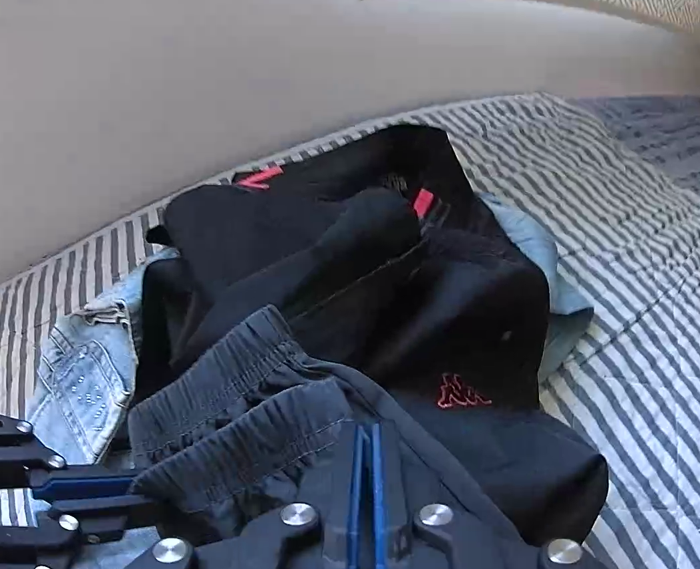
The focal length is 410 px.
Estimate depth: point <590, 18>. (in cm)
54 cm.
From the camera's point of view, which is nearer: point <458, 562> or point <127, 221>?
Point <458, 562>.
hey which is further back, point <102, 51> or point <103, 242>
Point <103, 242>.
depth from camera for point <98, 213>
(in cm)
46 cm.
